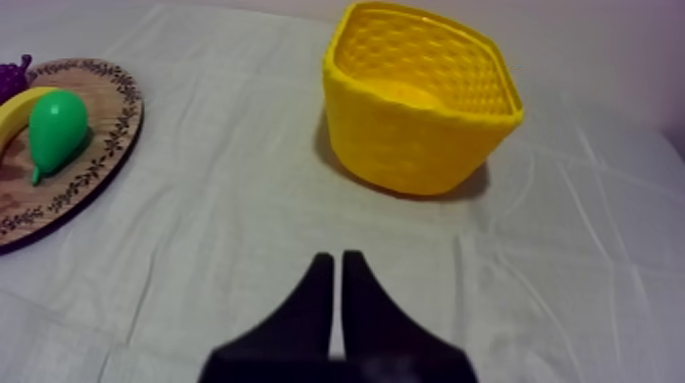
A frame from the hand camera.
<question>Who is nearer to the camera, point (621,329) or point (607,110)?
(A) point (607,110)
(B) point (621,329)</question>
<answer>B</answer>
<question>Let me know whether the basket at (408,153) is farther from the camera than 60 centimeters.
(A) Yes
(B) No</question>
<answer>B</answer>
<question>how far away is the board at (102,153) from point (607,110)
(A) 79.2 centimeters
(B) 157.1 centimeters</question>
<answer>A</answer>
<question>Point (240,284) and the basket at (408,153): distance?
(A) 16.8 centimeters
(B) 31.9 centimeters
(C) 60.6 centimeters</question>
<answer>A</answer>
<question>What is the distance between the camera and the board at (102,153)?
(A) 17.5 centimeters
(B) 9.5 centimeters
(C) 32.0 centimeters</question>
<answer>C</answer>
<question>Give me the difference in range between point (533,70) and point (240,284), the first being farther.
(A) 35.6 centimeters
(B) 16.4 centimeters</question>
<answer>A</answer>
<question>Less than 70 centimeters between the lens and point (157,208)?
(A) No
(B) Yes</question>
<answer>B</answer>
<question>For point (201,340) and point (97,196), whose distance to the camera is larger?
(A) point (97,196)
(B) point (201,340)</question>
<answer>A</answer>
